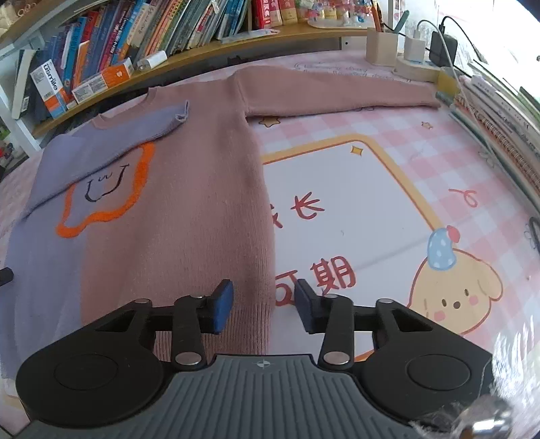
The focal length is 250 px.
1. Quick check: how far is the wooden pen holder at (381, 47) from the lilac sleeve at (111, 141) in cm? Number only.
48.7
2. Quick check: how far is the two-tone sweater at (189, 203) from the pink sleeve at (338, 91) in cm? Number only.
25.3
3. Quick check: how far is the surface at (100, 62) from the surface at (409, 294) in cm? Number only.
67.5
